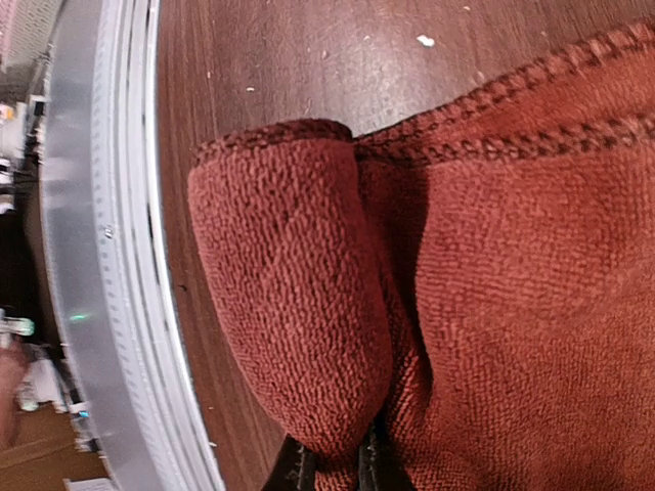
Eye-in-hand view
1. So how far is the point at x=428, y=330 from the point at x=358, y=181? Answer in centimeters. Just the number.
3.9
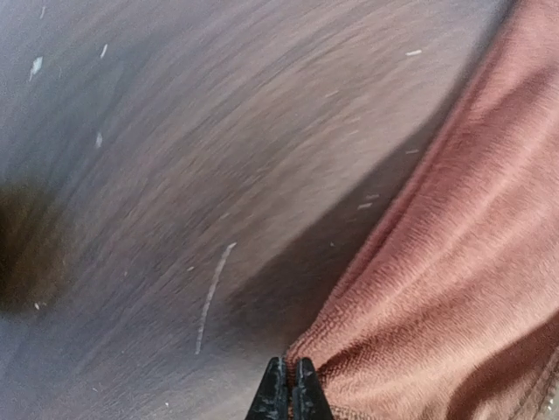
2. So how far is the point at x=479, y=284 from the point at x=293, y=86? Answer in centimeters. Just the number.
12.2
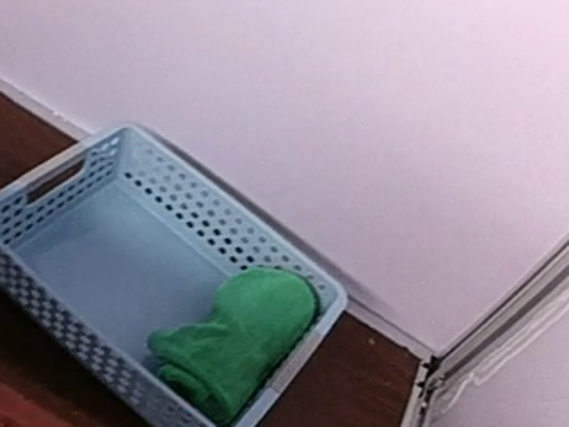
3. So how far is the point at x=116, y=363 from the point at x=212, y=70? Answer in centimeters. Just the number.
31.2
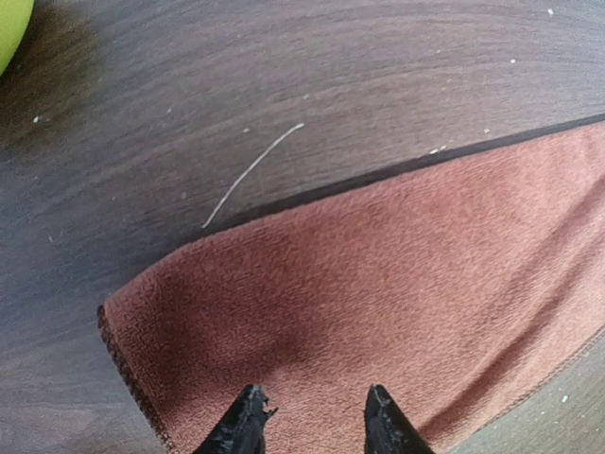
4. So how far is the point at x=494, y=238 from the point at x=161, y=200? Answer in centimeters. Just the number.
14.6
